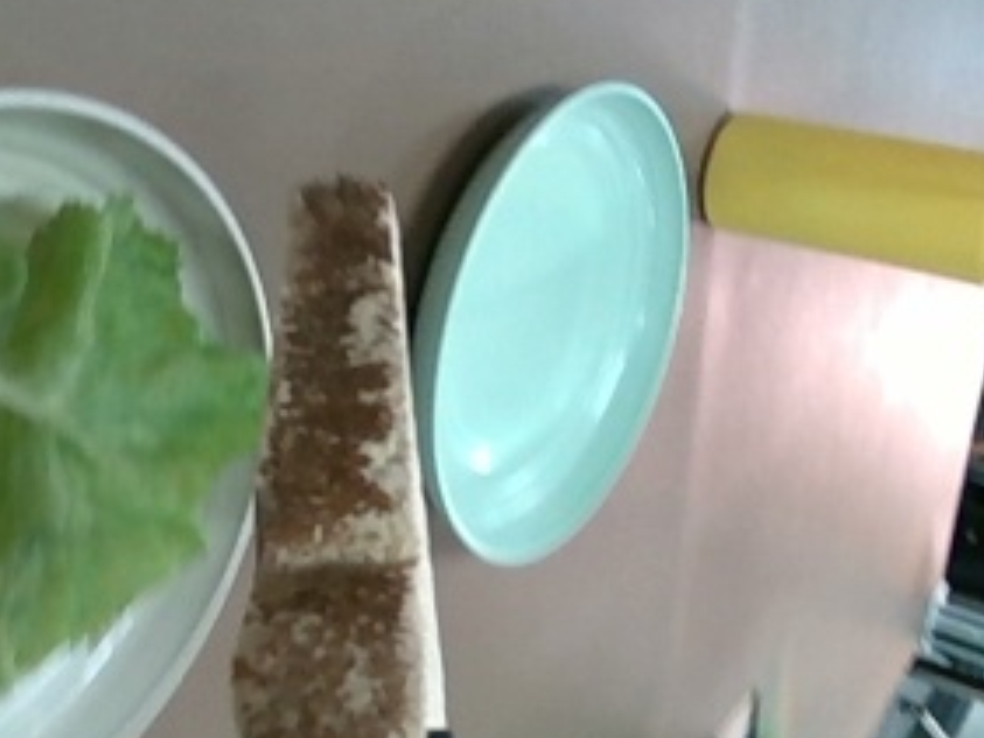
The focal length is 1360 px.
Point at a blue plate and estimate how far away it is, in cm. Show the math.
Location: (555, 281)
Endpoints: (480, 554), (614, 87)
Size in pixels = √((614 - 480)² + (554 - 87)²) = 486 px
Physical size ≈ 19.9 cm
Depth = focal length · physical size / size in pixels = 1360 · 19.9 / 486 = 55.7 cm
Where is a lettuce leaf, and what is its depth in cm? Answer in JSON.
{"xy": [33, 414], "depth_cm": 30.4}
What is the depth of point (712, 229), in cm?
73.1
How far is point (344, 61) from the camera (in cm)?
43.9
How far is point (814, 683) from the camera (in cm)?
117.1
